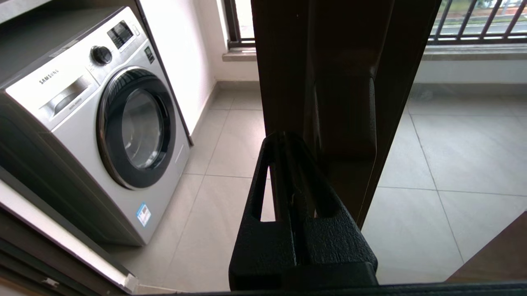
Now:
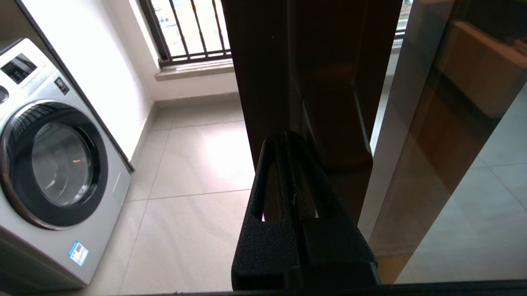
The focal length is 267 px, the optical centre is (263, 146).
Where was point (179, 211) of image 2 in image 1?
[235, 191]
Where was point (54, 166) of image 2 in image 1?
[131, 130]
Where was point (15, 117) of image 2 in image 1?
[113, 80]
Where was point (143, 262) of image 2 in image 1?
[197, 234]
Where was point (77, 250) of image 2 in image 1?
[143, 212]
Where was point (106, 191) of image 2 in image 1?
[171, 161]
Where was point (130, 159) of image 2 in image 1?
[191, 134]
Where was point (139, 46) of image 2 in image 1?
[213, 25]
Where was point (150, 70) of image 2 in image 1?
[218, 50]
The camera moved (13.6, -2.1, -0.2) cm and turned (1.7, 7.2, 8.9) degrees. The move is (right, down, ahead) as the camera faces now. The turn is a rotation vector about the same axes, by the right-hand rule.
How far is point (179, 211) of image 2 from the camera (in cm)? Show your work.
In image 1: (235, 191)
Lens distortion: small
Without the rotation = (235, 191) rotated by (-1.7, -7.2, -8.9) degrees = (209, 207)
Parallax in x = 209 - 179 = 30 px
Pixels from centre = 209 - 263 = -54 px
Depth = (focal length × move right - pixels from centre × move ahead) / parallax = (267 × 13.6 - (-54) × (-0.2)) / 30 = (3631.2 - 10.8) / 30 = 3620.4 / 30 = 120.7 cm
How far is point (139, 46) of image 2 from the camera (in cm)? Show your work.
In image 1: (213, 25)
Lens distortion: small
Without the rotation = (213, 25) rotated by (-1.7, -7.2, -8.9) degrees = (160, 42)
Parallax in x = 160 - 139 = 21 px
Pixels from centre = 160 - 263 = -103 px
Depth = (focal length × move right - pixels from centre × move ahead) / parallax = (267 × 13.6 - (-103) × (-0.2)) / 21 = (3631.2 - 20.6) / 21 = 3610.6 / 21 = 171.9 cm
